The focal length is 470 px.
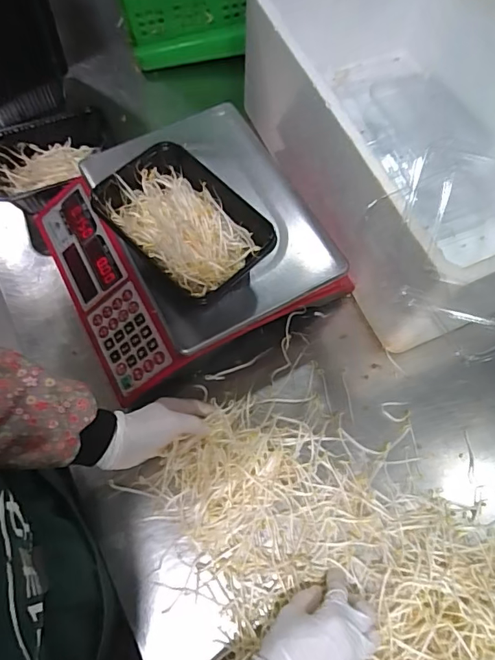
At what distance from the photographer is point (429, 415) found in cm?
58.7

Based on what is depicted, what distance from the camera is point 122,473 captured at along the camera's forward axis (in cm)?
55.2

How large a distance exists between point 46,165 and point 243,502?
546mm

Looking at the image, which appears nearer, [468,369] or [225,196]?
[225,196]

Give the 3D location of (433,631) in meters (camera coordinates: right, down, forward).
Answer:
(0.191, 0.309, 0.484)

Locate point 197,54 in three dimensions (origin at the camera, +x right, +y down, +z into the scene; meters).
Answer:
(-0.084, -0.465, 0.800)

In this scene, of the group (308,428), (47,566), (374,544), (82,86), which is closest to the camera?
(47,566)

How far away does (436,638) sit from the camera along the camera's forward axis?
1.576 feet

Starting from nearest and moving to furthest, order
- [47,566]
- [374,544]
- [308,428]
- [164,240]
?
[47,566], [164,240], [374,544], [308,428]

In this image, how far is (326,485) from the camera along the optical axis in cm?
54.3

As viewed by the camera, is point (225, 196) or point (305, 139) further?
point (305, 139)

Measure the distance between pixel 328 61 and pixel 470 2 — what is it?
0.687ft

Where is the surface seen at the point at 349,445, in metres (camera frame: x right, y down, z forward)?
(0.123, 0.139, 0.572)

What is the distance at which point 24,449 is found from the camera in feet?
1.394

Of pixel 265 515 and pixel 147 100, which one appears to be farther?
pixel 147 100

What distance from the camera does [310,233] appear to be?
56.6 centimetres

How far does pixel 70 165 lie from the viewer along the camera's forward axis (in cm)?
68.2

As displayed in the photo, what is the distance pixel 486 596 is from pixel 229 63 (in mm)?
852

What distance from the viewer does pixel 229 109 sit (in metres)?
0.610

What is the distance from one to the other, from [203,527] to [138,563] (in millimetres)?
81

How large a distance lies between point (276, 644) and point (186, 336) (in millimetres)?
301

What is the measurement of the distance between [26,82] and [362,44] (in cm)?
53.7

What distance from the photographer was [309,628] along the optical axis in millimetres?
424
